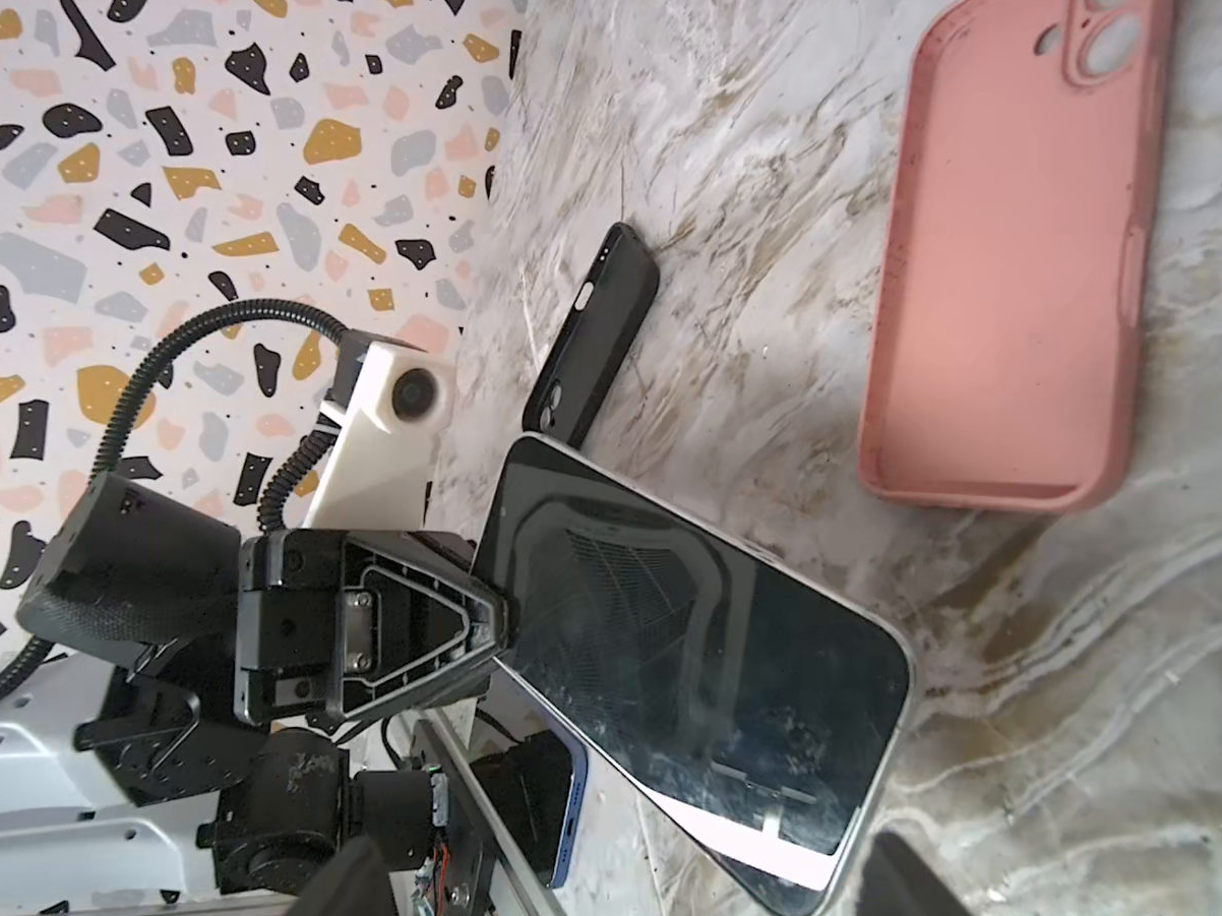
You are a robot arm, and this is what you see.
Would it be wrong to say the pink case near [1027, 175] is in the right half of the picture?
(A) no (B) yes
A
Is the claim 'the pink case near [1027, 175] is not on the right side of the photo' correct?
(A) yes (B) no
B
